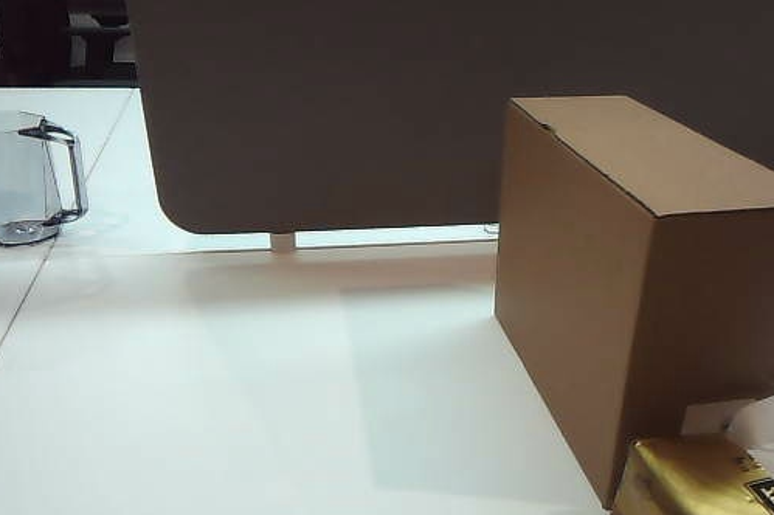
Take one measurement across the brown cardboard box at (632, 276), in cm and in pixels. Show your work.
Actual size ~ 20.7 cm
Edge pixels: (574, 451), (683, 126)
Size in the image = sqrt((683 - 574)**2 + (451 - 126)**2) = 343 px
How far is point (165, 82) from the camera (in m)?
0.558
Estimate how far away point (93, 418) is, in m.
0.435
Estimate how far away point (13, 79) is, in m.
2.388
